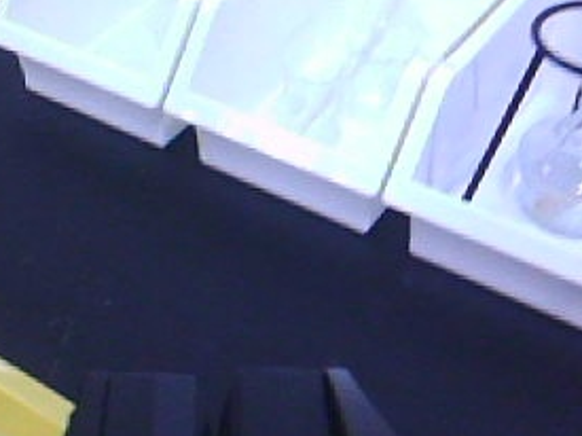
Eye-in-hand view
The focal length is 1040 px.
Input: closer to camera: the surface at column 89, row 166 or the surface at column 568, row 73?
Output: The surface at column 568, row 73
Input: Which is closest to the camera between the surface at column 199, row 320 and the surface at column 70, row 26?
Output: The surface at column 199, row 320
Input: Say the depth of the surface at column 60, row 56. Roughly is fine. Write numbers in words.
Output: Seven hundred four millimetres
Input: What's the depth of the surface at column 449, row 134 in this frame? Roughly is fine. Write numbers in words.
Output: Six hundred twenty-eight millimetres
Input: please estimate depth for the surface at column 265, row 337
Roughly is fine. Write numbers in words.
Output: Six hundred five millimetres
